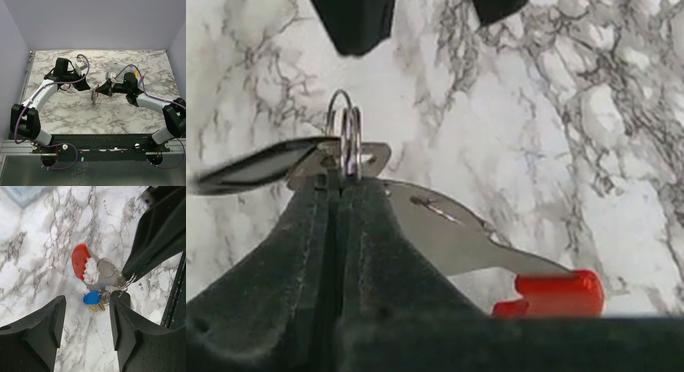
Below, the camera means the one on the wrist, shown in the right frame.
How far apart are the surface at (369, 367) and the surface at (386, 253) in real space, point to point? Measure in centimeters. About 6.7cm apart.
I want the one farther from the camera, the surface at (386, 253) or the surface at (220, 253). The surface at (220, 253), by depth.
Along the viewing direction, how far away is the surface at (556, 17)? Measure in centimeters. Depth: 41.2cm.
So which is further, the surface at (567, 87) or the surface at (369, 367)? The surface at (567, 87) is farther.
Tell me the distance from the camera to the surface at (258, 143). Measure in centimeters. 34.8cm or so.
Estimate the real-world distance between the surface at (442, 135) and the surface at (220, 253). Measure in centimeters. Approximately 12.5cm.
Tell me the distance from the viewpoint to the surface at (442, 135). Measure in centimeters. The camera is 36.4cm from the surface at (442, 135).
